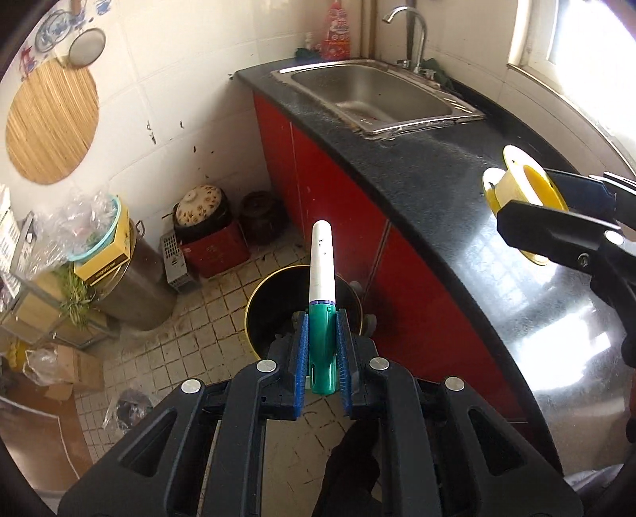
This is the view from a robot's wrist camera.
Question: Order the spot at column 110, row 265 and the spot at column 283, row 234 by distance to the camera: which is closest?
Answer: the spot at column 110, row 265

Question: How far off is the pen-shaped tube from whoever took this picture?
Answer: 13.2cm

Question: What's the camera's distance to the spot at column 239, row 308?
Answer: 102.4cm

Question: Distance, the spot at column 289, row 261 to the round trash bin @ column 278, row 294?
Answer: 55.3cm

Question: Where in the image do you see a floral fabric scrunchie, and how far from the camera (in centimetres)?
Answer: not in frame

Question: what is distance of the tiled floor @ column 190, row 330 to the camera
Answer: 96.6cm

